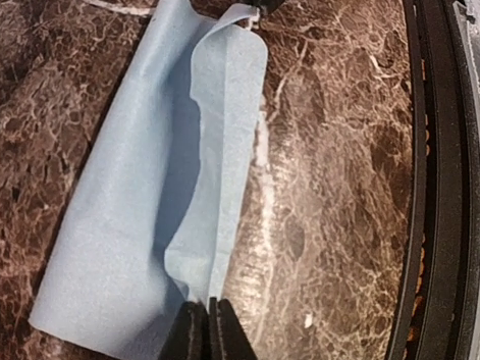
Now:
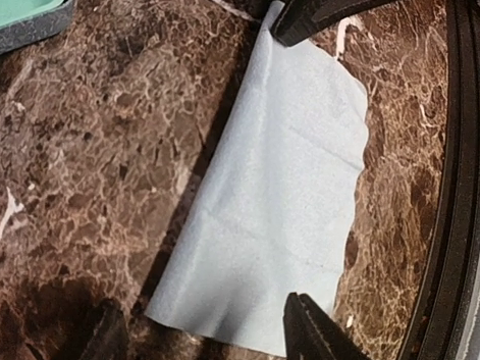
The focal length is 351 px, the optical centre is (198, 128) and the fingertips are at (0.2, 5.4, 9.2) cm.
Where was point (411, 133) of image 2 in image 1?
[361, 89]
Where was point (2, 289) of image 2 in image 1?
out of view
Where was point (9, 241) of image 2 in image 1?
out of view
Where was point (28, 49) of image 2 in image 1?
out of view
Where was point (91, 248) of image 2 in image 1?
out of view
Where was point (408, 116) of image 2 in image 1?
[354, 72]
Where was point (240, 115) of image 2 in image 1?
[113, 111]
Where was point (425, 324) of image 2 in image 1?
[421, 306]
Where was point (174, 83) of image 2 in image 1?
[59, 97]
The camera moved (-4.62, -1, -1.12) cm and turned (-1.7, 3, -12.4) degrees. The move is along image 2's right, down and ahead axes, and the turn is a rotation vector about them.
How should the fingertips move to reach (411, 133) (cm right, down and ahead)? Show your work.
Match in image 1: (361, 89)
Lens distortion: too large to triangulate
Depth ≈ 17.4 cm
Right of the camera ≈ 12.1 cm
Down from the camera ≈ 0.3 cm
Offset = (right, down, depth) − fingertips = (12.1, 0.3, 17.4) − (0.2, 5.4, 9.2) = (11.9, -5.1, 8.2) cm
If I closed now, would that point be between the fingertips? no
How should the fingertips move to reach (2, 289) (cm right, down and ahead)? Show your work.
Match in image 1: out of view, so can't triangulate
Depth ≈ 9.0 cm
Right of the camera ≈ -6.2 cm
Down from the camera ≈ 5.1 cm
Offset = (right, down, depth) − fingertips = (-6.2, 5.1, 9.0) − (0.2, 5.4, 9.2) = (-6.4, -0.3, -0.2) cm
If I closed now, would that point be between the fingertips? no
